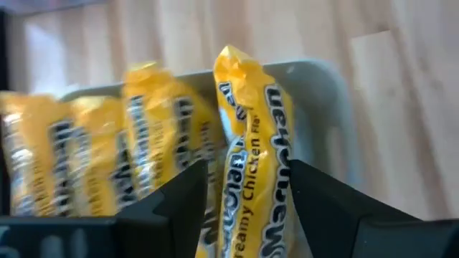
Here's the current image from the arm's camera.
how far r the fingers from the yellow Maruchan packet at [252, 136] 18 millimeters
